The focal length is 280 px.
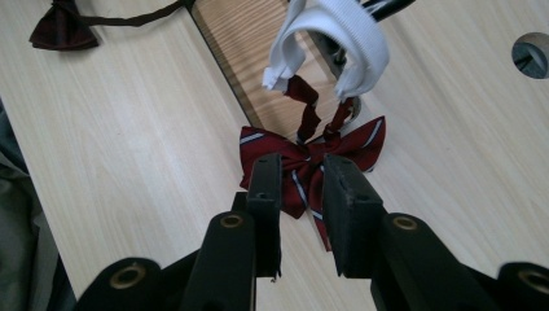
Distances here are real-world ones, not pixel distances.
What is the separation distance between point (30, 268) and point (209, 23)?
35.7cm

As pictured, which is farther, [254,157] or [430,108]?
[430,108]

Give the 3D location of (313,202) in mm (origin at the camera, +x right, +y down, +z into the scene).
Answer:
(37, 43, 258)

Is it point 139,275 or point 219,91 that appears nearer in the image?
point 139,275

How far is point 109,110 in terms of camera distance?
29.7 centimetres

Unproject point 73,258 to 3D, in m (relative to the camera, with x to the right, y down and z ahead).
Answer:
(-0.200, 0.103, 0.278)

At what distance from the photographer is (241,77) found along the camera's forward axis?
0.28m

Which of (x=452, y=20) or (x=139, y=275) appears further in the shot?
(x=452, y=20)

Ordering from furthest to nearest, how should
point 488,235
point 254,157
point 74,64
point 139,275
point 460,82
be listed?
point 74,64, point 460,82, point 488,235, point 254,157, point 139,275

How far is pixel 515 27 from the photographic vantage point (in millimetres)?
288

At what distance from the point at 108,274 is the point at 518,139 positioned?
35.0 centimetres

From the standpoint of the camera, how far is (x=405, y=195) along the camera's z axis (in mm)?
272

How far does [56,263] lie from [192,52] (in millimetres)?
299

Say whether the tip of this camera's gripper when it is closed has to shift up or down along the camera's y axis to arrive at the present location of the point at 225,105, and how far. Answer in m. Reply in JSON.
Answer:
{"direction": "up", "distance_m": 0.058}

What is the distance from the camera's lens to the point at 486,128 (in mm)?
276

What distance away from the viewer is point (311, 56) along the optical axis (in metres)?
0.28

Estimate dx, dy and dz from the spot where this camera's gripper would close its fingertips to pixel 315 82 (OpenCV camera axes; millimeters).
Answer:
(32, -79, 167)

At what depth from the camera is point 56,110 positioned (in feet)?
0.98

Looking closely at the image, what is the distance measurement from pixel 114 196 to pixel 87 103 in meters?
0.11

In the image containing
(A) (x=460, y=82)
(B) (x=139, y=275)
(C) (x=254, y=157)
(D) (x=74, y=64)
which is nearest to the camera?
(B) (x=139, y=275)

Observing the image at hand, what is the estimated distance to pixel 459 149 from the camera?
27.4 centimetres

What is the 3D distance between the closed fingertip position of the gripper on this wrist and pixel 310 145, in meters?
0.13

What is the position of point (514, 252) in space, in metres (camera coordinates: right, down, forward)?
(0.223, 0.090, 0.259)

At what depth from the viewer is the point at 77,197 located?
286mm

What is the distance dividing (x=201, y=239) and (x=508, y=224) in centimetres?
29.2

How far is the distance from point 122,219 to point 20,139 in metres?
0.14

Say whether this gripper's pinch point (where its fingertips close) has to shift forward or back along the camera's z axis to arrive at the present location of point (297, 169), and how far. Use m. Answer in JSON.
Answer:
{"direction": "forward", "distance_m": 0.136}
